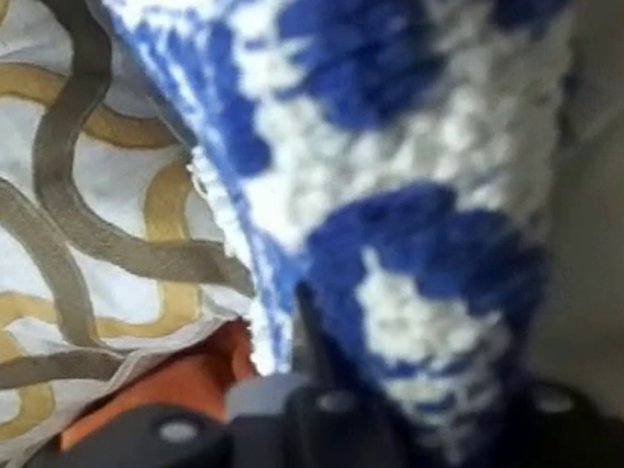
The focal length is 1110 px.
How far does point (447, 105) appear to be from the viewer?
4.95 inches

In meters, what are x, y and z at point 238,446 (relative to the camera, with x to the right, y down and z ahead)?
(-0.009, 0.024, 0.127)

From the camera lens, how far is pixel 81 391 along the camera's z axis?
2.094 feet

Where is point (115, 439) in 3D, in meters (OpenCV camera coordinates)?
(-0.021, 0.022, 0.117)

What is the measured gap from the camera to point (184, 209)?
20.60 inches

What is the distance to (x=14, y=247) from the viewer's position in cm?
54.1

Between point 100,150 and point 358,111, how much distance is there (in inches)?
16.48

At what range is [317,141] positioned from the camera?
129 millimetres

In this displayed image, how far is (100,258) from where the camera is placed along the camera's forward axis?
53.2 cm

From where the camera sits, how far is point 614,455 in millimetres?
123

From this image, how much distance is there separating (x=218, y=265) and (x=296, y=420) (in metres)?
0.404

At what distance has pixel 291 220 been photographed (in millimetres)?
136

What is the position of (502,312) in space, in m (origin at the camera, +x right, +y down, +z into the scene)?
(0.022, 0.009, 0.137)

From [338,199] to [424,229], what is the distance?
0.010m

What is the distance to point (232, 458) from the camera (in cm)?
12.2

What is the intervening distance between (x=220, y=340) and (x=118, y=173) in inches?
6.04
